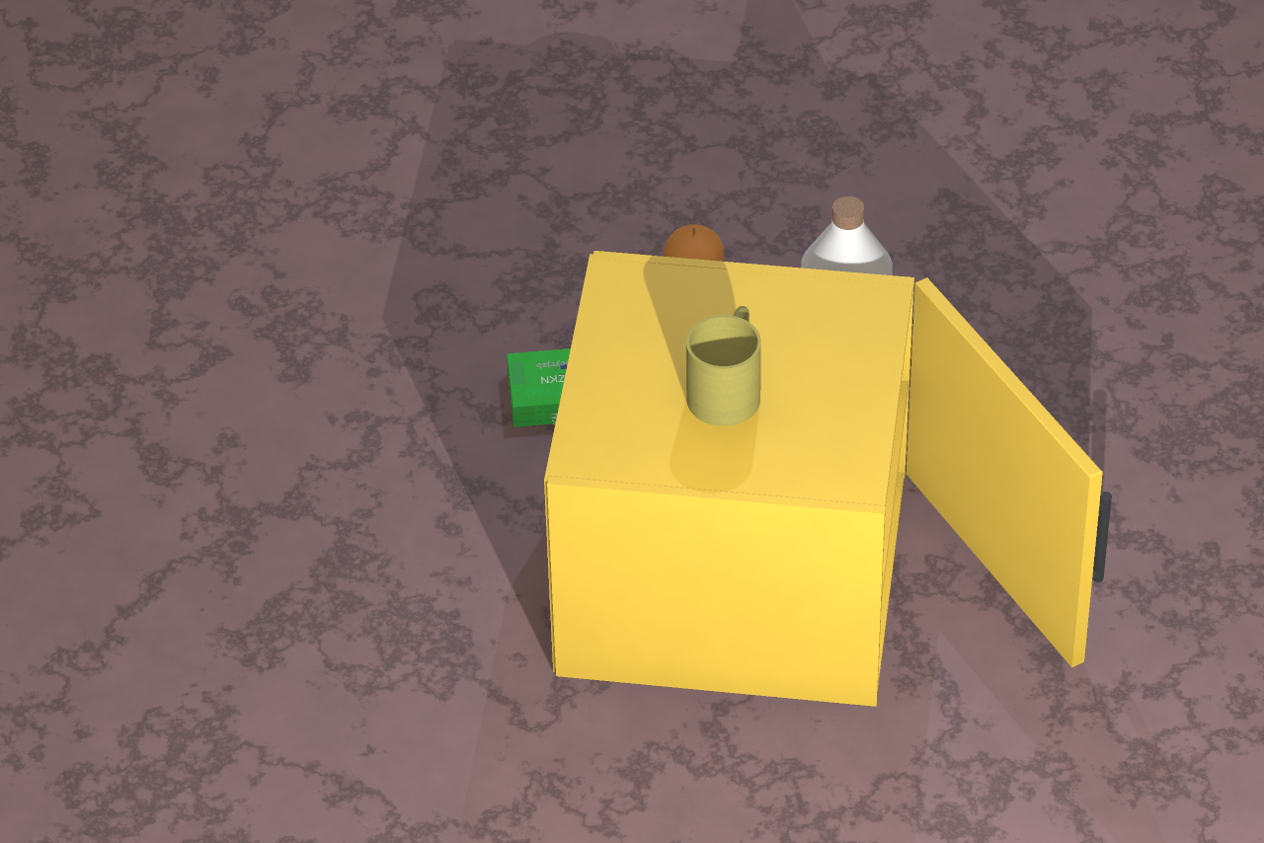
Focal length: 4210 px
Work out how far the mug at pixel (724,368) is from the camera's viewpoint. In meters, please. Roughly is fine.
3.8 m
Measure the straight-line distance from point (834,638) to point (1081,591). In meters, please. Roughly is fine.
0.2 m
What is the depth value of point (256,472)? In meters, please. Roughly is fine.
4.2 m
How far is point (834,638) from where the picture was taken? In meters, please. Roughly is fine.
3.9 m
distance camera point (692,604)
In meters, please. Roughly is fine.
3.9 m
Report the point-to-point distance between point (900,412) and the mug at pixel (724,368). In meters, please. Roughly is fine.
0.3 m
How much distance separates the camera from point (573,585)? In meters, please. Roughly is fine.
3.9 m
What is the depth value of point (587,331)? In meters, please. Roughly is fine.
3.9 m
